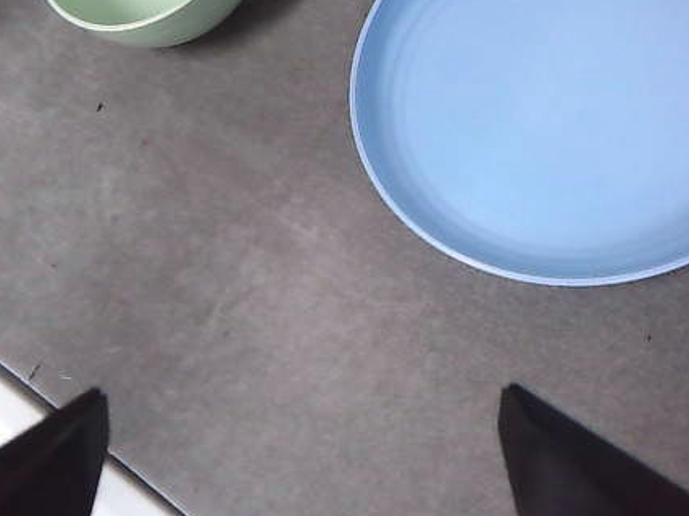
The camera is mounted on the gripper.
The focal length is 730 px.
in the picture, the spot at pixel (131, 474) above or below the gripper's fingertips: below
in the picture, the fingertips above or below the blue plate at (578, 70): below
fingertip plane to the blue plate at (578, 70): 243 mm
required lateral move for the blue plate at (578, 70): right
